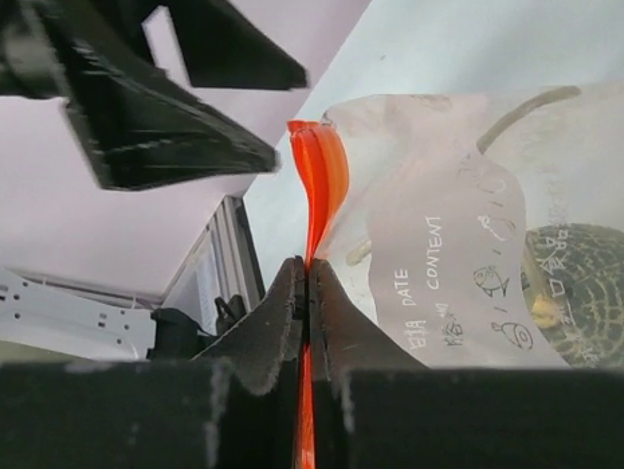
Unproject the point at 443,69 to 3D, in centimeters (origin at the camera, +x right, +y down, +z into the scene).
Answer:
(13.4, -16.9, 52.7)

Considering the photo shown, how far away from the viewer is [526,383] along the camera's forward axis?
0.034 meters

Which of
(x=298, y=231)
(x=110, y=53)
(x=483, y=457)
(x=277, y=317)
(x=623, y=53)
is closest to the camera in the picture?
(x=483, y=457)

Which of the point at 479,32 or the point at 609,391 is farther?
the point at 479,32

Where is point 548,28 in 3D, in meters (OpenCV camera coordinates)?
(0.199, -0.173, 0.429)

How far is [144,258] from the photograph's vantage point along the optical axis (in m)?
0.959

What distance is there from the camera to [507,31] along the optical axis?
0.465 metres

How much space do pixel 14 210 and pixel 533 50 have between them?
2.524 ft

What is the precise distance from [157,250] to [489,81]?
676 mm

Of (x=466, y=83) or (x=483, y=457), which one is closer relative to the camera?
(x=483, y=457)

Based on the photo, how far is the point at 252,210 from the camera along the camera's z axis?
81.8cm

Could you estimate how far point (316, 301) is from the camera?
10.8 cm

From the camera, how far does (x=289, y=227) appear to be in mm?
707

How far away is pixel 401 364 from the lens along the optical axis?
78 millimetres

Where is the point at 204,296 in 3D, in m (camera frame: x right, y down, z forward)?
(-0.177, 0.101, 0.873)

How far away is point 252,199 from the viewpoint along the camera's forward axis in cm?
82.7

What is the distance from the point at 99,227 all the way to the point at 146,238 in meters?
0.081

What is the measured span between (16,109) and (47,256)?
28.4cm

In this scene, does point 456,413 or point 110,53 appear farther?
point 110,53

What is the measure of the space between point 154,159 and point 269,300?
0.557 feet

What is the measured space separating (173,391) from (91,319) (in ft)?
1.940

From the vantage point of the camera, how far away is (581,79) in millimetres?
392

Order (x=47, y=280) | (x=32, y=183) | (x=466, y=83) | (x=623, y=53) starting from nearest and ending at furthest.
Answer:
1. (x=623, y=53)
2. (x=466, y=83)
3. (x=32, y=183)
4. (x=47, y=280)
